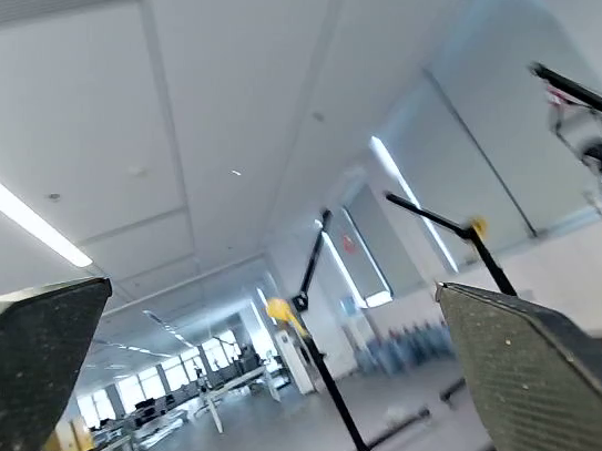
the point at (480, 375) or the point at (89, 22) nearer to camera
the point at (480, 375)
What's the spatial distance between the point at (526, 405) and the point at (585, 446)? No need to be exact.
~1cm
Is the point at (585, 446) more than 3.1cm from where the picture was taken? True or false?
true
